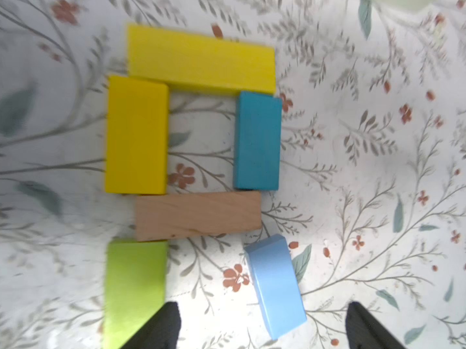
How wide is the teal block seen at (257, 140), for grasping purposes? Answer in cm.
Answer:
The teal block seen at (257, 140) has a width of 3.1 centimetres.
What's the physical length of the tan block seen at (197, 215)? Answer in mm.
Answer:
The actual length of the tan block seen at (197, 215) is close to 74 millimetres.
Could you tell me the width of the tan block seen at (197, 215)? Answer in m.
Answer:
The tan block seen at (197, 215) measures 0.024 metres across.
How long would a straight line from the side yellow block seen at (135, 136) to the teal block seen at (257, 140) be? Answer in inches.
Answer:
The vector from the side yellow block seen at (135, 136) to the teal block seen at (257, 140) has a length of 2.8 inches.
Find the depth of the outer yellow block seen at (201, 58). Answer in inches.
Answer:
From the lens, the outer yellow block seen at (201, 58) is about 5.2 inches away.
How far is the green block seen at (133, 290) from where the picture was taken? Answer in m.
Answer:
From where the picture was taken, the green block seen at (133, 290) is about 0.121 metres away.
